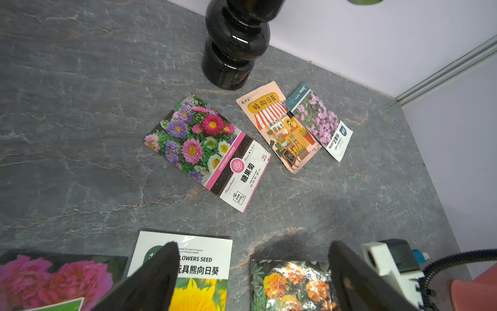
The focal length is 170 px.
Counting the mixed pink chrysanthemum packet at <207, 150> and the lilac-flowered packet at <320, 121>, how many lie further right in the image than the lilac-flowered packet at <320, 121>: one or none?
none

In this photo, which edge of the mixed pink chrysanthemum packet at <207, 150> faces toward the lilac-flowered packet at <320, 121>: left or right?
right

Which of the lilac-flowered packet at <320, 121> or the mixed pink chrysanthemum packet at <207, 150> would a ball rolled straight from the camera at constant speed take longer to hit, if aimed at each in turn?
the lilac-flowered packet

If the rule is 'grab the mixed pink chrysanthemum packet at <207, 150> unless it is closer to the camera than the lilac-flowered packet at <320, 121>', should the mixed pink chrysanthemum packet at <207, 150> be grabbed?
no

